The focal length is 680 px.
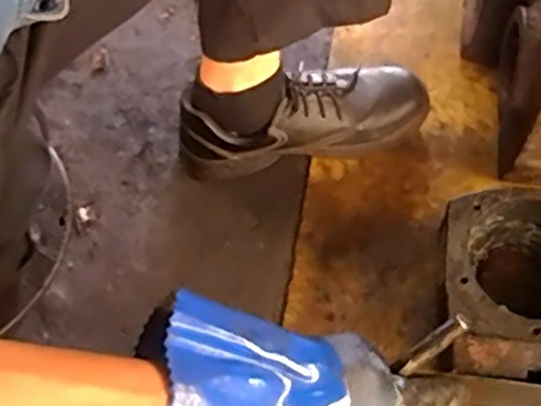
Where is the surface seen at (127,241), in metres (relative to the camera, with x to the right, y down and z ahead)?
(-0.149, 0.040, 0.736)

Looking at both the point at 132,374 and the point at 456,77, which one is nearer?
the point at 132,374

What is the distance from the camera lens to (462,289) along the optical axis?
0.59 m

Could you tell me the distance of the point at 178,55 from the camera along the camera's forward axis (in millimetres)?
852

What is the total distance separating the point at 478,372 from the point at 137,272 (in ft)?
1.17

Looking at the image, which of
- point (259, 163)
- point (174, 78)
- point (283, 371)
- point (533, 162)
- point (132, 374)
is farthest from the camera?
point (174, 78)

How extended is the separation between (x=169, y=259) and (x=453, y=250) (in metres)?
0.29

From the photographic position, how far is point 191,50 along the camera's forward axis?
85.3 centimetres

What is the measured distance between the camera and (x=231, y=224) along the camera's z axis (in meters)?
0.73

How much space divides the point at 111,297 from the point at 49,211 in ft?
0.39

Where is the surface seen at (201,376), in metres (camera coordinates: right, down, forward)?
(-0.036, 0.091, 0.361)

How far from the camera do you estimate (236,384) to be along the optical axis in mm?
367

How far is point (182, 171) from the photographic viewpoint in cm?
77.1

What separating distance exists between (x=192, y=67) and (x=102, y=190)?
0.19 meters

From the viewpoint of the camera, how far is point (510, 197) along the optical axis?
629mm

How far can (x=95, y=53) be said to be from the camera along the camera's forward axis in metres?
0.86

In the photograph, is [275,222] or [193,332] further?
[275,222]

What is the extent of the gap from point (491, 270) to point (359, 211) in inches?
6.03

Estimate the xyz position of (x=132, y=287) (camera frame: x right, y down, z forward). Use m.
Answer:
(-0.140, 0.087, 0.714)

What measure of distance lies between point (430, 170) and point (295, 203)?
154mm

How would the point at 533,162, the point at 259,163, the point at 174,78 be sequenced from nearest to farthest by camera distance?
the point at 533,162
the point at 259,163
the point at 174,78

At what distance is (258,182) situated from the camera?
0.76m

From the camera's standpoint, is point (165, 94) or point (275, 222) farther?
point (165, 94)
